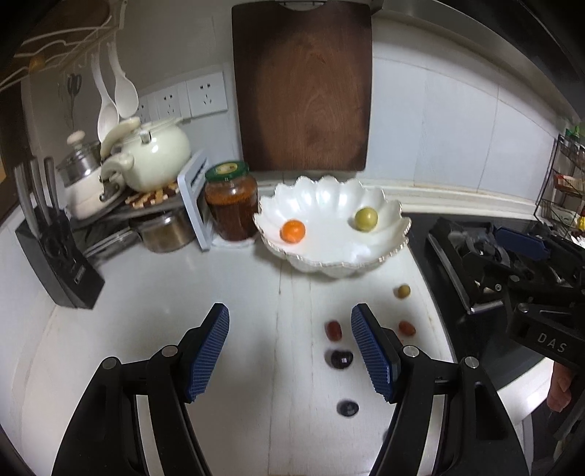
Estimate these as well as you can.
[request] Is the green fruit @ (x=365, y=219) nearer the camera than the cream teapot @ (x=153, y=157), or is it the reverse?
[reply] For the green fruit @ (x=365, y=219) versus the cream teapot @ (x=153, y=157), closer to the camera is the cream teapot.
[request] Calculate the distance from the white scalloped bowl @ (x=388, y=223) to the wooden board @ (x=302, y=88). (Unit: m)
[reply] From the white scalloped bowl @ (x=388, y=223) to the wooden board @ (x=302, y=88) it is 0.316 meters.
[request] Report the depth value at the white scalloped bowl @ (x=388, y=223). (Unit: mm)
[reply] The distance from the camera to the white scalloped bowl @ (x=388, y=223) is 419 millimeters.
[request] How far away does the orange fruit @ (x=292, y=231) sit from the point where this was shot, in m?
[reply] Along the camera's viewing axis, the orange fruit @ (x=292, y=231) is 0.406 meters out.
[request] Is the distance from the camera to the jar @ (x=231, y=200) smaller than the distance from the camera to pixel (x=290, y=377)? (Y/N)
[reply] N
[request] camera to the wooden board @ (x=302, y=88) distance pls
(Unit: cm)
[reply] In camera coordinates, the wooden board @ (x=302, y=88) has a depth of 35.1 centimeters.
